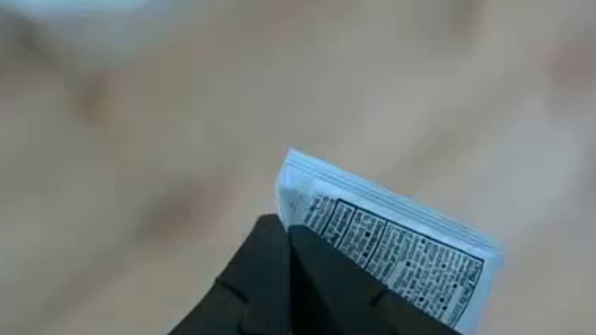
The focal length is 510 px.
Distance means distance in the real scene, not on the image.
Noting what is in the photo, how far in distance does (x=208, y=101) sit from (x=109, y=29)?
0.196 feet

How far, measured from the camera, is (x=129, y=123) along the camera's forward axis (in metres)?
0.23

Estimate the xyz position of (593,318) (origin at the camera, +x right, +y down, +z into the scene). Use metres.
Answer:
(0.144, 0.074, 0.267)

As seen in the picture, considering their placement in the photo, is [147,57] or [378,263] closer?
[378,263]

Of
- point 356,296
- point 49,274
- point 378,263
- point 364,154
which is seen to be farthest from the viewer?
point 364,154

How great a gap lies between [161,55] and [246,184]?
75 mm

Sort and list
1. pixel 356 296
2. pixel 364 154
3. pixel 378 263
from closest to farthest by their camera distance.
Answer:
pixel 356 296 → pixel 378 263 → pixel 364 154

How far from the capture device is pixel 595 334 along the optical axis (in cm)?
26.5

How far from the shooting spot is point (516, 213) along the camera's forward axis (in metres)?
0.27

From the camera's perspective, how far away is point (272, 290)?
2.94 inches

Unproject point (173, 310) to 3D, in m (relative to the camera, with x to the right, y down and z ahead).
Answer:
(-0.056, 0.064, 0.223)

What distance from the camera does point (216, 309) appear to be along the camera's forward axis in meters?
0.07

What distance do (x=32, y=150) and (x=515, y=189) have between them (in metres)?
0.24

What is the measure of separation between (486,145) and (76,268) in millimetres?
209

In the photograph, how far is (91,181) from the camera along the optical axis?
0.23 meters

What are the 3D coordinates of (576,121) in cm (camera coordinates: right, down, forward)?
(14.6, -2.4, 28.4)

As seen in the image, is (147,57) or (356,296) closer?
(356,296)

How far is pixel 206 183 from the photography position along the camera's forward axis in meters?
0.24

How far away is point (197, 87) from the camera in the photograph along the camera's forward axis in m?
0.24

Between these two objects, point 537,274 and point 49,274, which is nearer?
point 49,274

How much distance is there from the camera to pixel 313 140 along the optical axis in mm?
251

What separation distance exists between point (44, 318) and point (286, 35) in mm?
174
